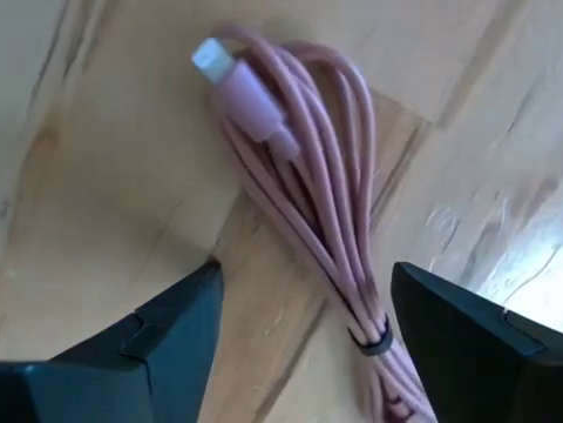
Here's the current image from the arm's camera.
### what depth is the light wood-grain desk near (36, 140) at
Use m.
0.078 m.

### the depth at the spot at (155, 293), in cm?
Maybe 9.9 cm.

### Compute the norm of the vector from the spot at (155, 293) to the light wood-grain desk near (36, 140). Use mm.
My estimate is 46 mm.

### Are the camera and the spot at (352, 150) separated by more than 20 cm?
no

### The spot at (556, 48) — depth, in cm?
About 9.2 cm.

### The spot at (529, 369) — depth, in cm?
The spot at (529, 369) sits about 5.7 cm away.

